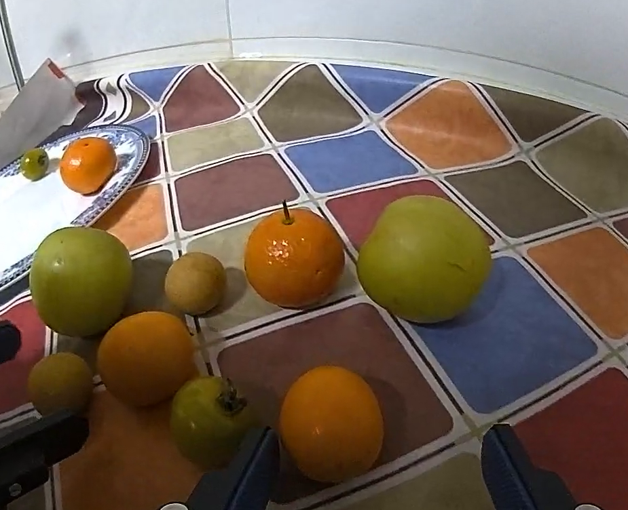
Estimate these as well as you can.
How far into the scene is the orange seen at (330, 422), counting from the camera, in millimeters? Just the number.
109
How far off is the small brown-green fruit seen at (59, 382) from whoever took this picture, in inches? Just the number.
5.3
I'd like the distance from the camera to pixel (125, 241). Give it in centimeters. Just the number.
22.4
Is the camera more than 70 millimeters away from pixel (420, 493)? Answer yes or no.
yes
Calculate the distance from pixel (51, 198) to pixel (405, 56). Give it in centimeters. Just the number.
28.8
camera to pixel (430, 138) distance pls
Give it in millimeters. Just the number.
282
